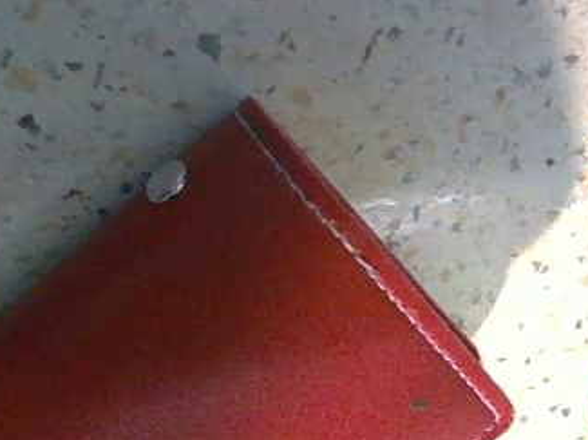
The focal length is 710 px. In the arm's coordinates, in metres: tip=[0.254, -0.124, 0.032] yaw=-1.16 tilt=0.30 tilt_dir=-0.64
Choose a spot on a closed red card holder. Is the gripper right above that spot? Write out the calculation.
Closed red card holder: at (201, 390)
Going straight down, the gripper lands at: (236, 365)
Offset right in the image ≈ -0.005 m
Offset up in the image ≈ -0.003 m
Image right, in the arm's axes = (cos(yaw), sin(yaw)) = (cos(-1.16), sin(-1.16)) = (0.399, -0.917)
Image up, in the arm's axes = (-sin(yaw), cos(yaw)) = (0.917, 0.399)
Move = offset right · image right + offset up · image up = -0.005 · (0.399, -0.917) + (-0.003) · (0.917, 0.399) = (-0.005, 0.003) m
Target = tip + move = (0.254, -0.124) + (-0.005, 0.003) = (0.249, -0.121) m
Distance to move = √((-0.005)² + 0.003²) = 0.006 m
Lined up (within 0.02 m)? 0.006 < 0.02, so yes
